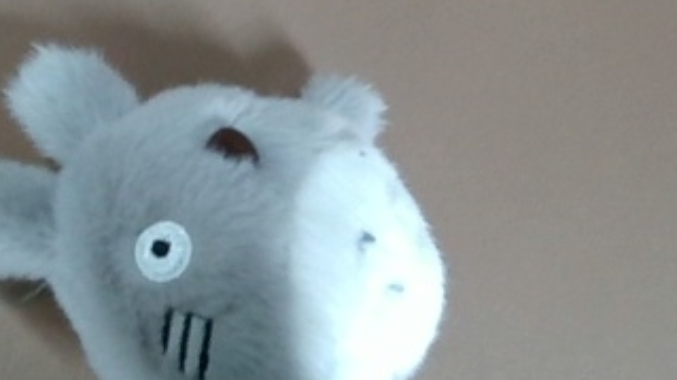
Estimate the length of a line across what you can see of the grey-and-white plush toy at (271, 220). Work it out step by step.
Physical span: about 6.2 cm
Edge pixels: (87, 360), (376, 141)
Apparent span = sqrt((376 - 87)^2 + (360 - 141)^2) = 363 px
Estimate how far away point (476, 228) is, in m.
0.25
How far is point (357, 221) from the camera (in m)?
0.14
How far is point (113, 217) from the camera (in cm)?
13.1
